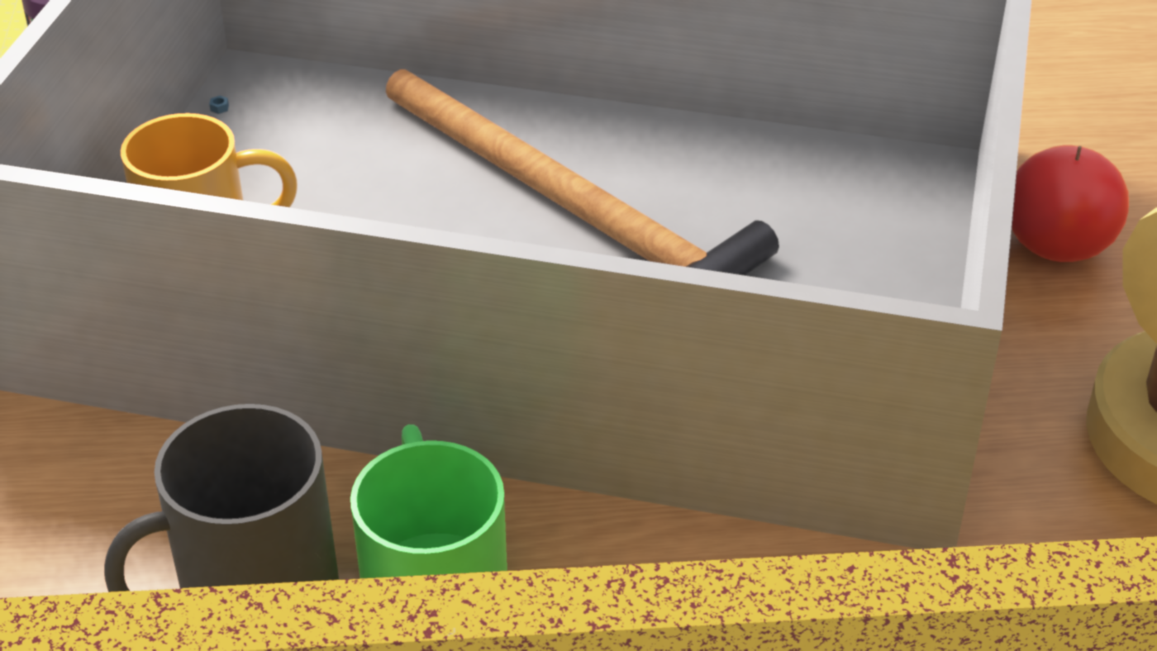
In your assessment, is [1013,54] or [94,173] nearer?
[1013,54]

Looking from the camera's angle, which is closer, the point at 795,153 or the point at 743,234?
the point at 743,234

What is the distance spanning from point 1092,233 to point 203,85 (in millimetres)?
655

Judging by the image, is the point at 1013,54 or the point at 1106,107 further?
the point at 1106,107

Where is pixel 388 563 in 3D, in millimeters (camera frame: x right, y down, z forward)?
(-98, 122, 926)

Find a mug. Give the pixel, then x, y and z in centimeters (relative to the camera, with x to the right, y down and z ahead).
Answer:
(428, 511), at (-8.4, 10.4, 100.7)

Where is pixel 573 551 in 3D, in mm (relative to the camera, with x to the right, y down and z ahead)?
(-3, 127, 1015)

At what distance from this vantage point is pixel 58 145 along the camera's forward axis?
1144 millimetres

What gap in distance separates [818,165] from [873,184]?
1.67 inches

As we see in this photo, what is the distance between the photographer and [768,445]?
3.249 feet

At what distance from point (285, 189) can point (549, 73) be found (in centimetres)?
24.7

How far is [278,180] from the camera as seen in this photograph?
1.267 meters

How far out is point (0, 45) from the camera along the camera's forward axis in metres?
2.520

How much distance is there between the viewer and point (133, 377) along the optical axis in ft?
3.530

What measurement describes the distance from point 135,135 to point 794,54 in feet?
1.508

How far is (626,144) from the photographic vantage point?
129.8 cm

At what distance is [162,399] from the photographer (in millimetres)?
1083

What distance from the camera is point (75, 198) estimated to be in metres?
0.989
